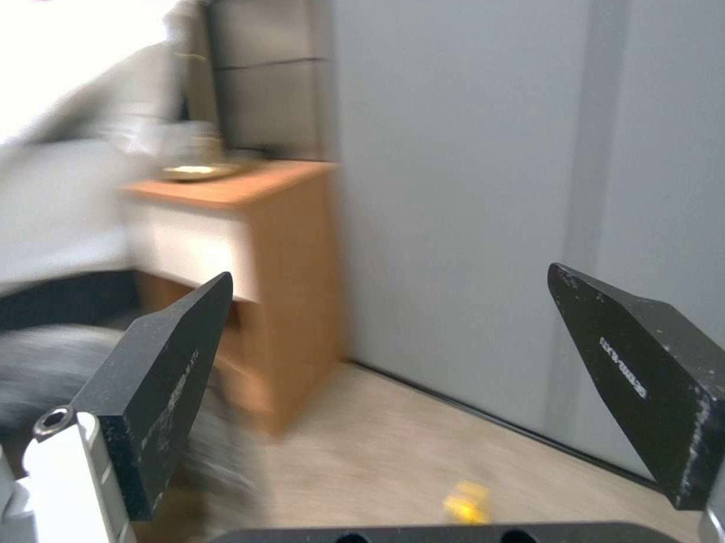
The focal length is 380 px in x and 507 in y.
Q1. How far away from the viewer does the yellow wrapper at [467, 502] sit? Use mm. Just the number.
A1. 717

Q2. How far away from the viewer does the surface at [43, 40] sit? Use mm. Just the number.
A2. 737

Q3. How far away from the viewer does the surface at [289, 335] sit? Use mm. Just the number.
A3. 897

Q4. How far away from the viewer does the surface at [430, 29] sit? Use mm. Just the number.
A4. 628

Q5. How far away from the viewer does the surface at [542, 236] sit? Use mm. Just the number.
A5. 669

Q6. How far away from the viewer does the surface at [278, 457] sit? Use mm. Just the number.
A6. 841

